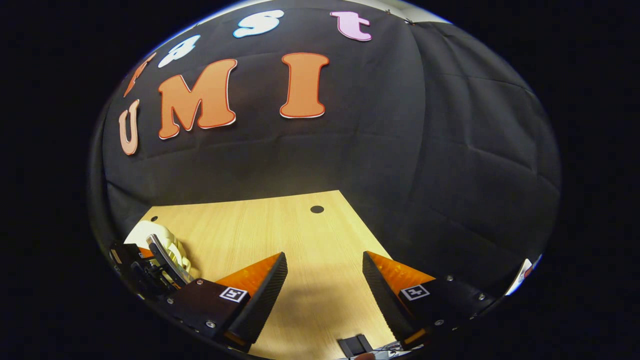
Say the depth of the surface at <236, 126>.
48.1 cm.
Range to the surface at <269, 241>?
44.5 cm.
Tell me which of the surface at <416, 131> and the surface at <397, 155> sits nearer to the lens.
The surface at <416, 131>.
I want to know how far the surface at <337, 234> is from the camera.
48.3 cm.
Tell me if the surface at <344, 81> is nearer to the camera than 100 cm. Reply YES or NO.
YES.
